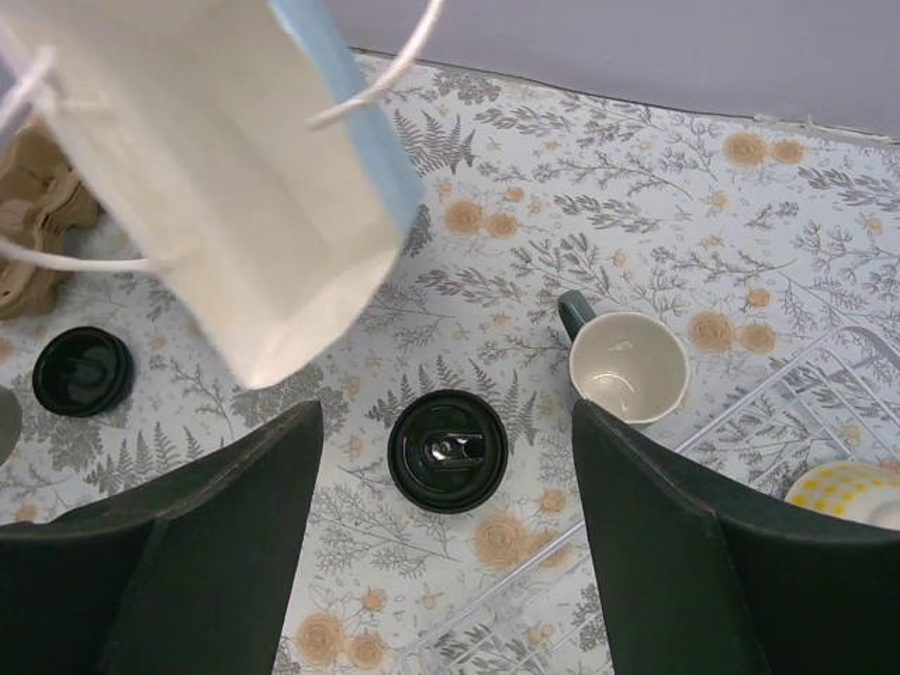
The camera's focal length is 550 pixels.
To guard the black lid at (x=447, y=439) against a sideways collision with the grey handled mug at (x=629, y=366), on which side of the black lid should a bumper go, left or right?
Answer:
Right
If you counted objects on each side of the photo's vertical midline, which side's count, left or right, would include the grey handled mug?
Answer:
Right
